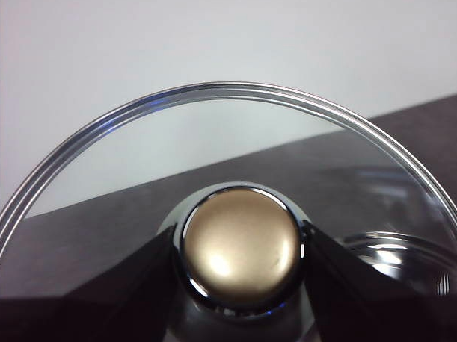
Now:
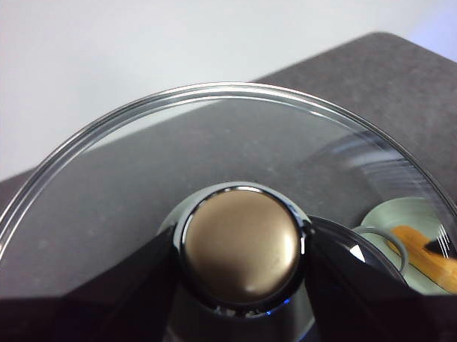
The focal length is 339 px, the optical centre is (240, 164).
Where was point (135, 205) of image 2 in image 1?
hidden
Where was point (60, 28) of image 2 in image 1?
[221, 67]
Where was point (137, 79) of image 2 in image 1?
[269, 110]
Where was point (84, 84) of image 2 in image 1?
[229, 111]
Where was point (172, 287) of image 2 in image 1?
on the gripper
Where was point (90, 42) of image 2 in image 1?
[240, 78]
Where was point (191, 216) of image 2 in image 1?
moved
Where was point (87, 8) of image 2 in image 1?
[242, 53]
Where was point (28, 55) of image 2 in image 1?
hidden
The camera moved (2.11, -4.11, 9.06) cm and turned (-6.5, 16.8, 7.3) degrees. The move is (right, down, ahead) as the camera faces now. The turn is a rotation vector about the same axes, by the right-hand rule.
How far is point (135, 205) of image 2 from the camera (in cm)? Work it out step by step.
Same point in image 1: hidden, so can't triangulate
Estimated depth ≈ 61.8 cm
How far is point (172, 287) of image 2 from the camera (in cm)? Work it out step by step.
Same point in image 1: it moves with the camera, so can't triangulate
Estimated depth ≈ 11.2 cm
